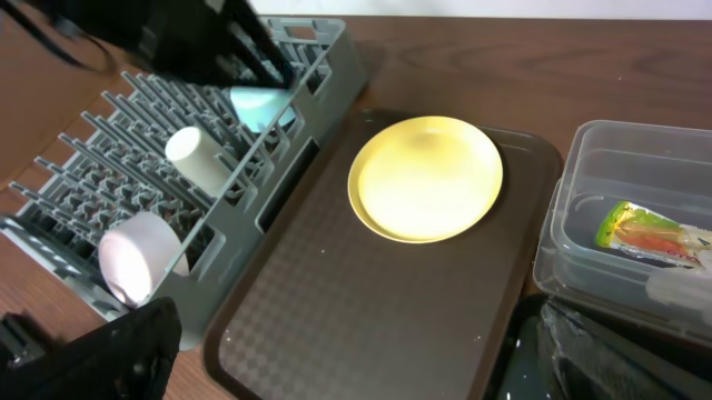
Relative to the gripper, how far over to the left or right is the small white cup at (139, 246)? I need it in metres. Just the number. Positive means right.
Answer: -0.238
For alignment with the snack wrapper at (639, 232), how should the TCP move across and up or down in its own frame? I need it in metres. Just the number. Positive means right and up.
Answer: [0.260, -0.093]
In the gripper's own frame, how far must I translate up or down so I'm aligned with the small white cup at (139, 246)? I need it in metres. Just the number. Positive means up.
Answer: -0.142
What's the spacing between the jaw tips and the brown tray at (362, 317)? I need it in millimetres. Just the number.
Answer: 306
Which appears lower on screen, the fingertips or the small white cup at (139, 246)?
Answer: The fingertips.
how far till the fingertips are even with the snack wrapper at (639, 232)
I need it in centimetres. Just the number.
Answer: 21.3
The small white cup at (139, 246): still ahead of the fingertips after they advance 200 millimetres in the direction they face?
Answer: Yes.
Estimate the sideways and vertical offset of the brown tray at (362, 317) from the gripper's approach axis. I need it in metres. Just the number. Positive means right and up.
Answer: [0.008, -0.205]
